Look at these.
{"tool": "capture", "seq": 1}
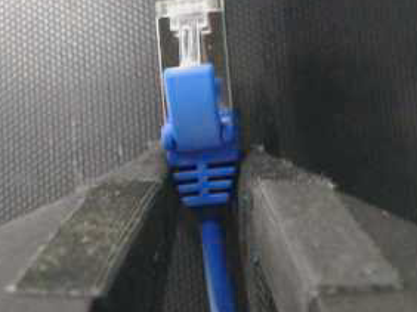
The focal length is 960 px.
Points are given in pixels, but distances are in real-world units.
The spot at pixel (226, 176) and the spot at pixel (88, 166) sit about 3 centimeters from each other.
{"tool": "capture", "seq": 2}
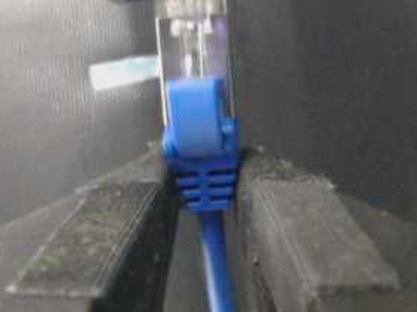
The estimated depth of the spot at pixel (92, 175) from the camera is 22 centimeters.
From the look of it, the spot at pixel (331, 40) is 22 centimeters from the camera.
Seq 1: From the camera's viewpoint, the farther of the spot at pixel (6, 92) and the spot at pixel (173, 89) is the spot at pixel (6, 92).
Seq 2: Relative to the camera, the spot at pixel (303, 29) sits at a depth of 22 centimeters.
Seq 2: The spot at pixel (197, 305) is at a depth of 21 centimeters.
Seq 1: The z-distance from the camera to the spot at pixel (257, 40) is 18 centimeters.
